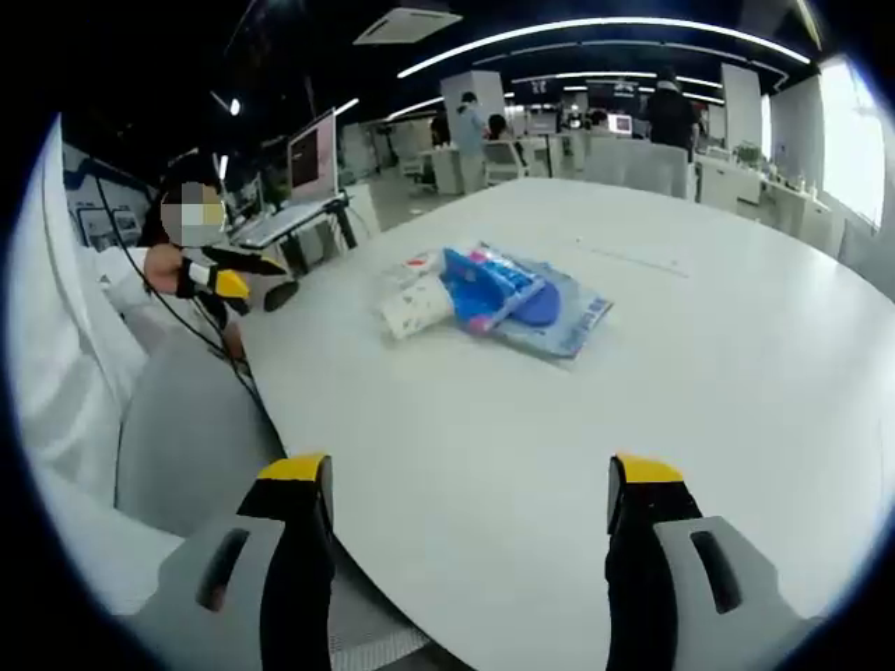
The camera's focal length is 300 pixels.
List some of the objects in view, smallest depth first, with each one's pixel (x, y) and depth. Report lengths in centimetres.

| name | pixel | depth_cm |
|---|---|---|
| white paper cup | [427, 302] | 36.2 |
| blue plastic package | [484, 285] | 37.4 |
| computer monitor | [312, 153] | 65.0 |
| laptop | [312, 154] | 65.3 |
| gray chair | [635, 164] | 94.4 |
| computer monitor | [621, 125] | 238.8 |
| gray chair | [502, 161] | 259.2 |
| computer monitor | [539, 122] | 286.6 |

